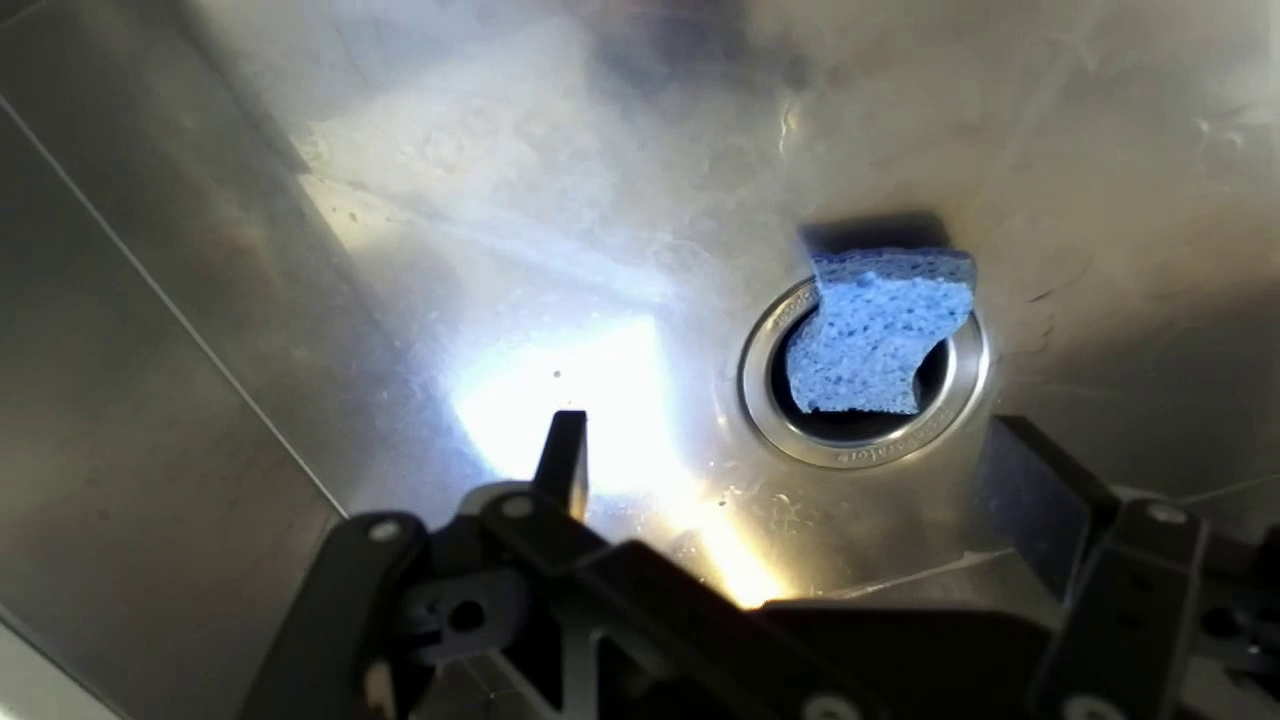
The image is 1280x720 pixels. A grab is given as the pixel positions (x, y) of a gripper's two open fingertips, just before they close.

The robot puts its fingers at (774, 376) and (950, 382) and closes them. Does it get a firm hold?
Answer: No

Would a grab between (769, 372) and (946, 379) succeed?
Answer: No

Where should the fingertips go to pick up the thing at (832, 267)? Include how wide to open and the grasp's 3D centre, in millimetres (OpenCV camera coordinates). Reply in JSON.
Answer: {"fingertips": [[782, 294], [985, 288]], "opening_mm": 90, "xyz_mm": [106, -32, 326]}

